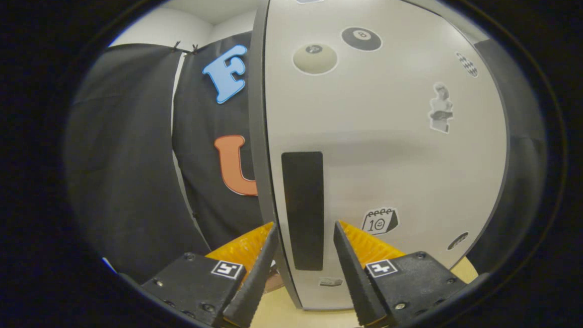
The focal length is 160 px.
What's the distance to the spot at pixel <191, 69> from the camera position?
690 millimeters
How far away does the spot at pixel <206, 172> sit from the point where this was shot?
726 millimeters
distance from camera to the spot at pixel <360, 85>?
129 millimeters
